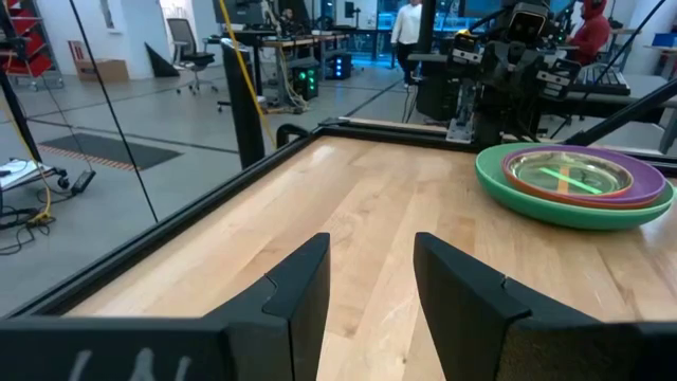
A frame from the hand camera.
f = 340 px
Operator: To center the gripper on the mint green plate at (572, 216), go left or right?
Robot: right
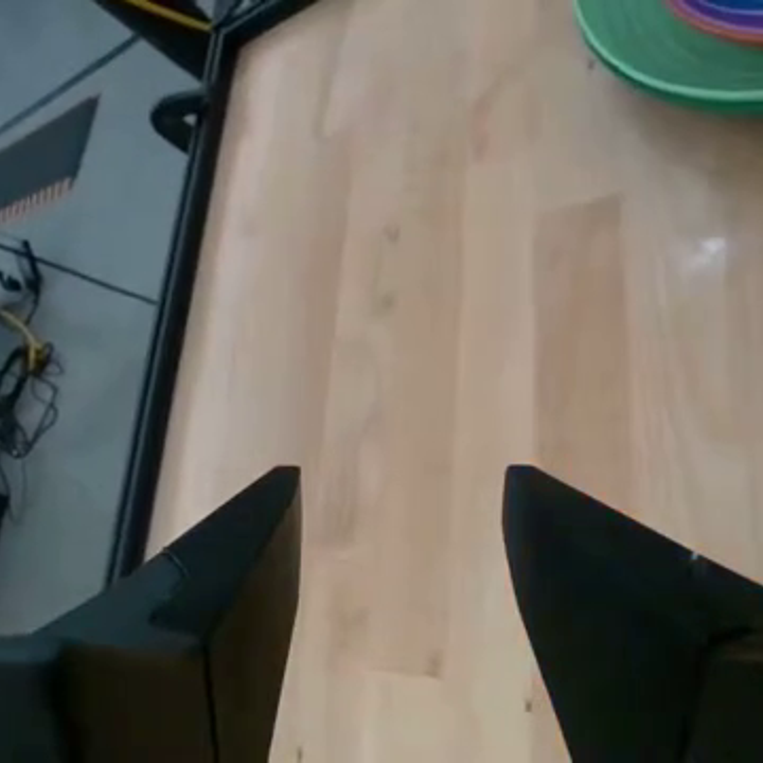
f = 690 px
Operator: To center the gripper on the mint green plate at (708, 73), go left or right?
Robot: right
